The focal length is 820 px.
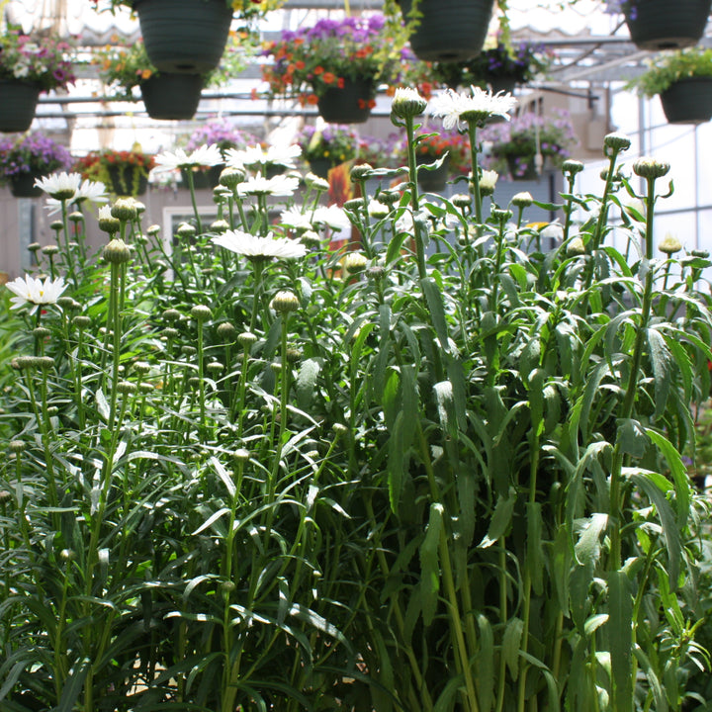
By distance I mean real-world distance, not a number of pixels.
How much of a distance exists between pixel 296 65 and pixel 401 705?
2931 millimetres

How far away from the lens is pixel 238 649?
3.10ft

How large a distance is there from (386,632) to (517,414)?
0.34 m

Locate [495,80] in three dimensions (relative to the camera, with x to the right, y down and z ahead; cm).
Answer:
(61, -120, 356)

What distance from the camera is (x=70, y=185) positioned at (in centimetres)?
157

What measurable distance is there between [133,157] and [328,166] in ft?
3.73

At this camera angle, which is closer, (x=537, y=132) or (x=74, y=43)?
(x=74, y=43)

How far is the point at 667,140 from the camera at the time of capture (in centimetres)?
717

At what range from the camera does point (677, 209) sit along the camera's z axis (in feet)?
23.3

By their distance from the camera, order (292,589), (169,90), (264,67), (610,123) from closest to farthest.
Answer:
(292,589)
(169,90)
(264,67)
(610,123)

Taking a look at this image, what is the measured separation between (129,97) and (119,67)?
21 cm

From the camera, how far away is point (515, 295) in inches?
41.0

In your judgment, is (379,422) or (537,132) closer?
(379,422)

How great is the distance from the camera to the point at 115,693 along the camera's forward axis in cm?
99

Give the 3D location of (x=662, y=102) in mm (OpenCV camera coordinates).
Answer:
(1549, -1283, 4148)

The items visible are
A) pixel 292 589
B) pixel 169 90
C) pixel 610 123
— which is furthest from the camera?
pixel 610 123

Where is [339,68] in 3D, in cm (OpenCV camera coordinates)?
(-7, -120, 341)

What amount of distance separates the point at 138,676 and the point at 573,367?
668 millimetres

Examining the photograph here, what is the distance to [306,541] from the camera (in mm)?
988

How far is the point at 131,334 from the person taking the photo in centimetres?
164

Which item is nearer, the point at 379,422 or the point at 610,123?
the point at 379,422

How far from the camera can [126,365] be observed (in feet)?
4.75

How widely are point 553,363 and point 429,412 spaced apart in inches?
6.9
